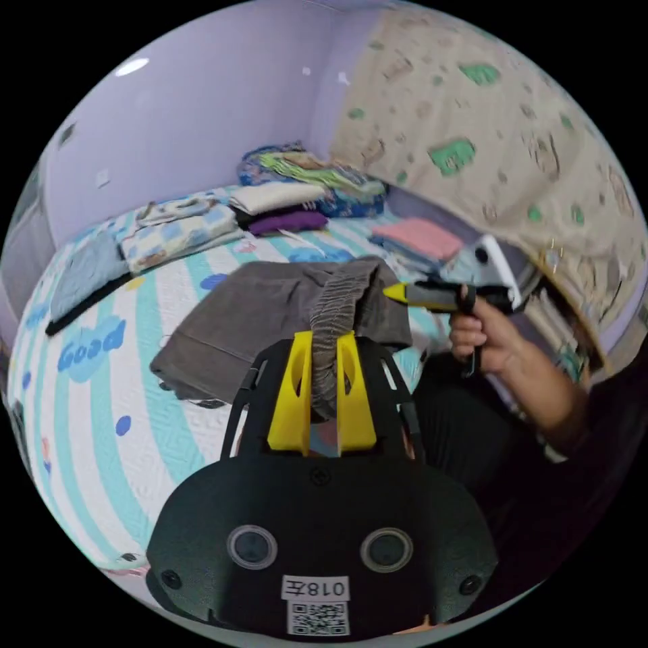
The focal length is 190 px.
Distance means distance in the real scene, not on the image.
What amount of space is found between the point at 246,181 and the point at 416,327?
5.349ft

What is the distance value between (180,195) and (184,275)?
1.35 m

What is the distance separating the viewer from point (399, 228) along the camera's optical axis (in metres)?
0.88

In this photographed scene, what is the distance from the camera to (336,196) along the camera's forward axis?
94.3cm

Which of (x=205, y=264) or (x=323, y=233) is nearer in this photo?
(x=205, y=264)

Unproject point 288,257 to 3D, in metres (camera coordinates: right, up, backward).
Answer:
(-0.138, 0.261, -0.660)

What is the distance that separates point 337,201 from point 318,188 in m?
0.23

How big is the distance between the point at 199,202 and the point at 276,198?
0.33 m

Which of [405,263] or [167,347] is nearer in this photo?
[167,347]

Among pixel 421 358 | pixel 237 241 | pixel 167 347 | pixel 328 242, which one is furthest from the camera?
pixel 328 242

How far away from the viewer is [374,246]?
89.7 cm

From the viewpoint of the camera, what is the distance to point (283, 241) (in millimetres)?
732

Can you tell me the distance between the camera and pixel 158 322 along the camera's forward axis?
14.39 inches

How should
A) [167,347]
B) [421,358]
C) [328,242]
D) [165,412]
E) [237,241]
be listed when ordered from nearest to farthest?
[165,412], [167,347], [421,358], [237,241], [328,242]

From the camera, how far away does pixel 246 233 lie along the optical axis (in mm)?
690

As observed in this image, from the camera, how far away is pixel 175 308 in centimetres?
40.8

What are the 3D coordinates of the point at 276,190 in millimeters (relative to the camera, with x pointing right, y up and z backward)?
(-226, 626, -710)

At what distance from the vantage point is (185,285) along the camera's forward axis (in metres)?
0.47

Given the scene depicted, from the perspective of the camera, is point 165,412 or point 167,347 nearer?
point 165,412

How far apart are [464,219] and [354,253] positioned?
78.4 cm

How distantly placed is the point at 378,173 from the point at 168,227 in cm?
136.6

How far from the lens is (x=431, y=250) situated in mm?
749

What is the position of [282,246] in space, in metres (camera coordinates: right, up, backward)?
(-0.175, 0.327, -0.704)
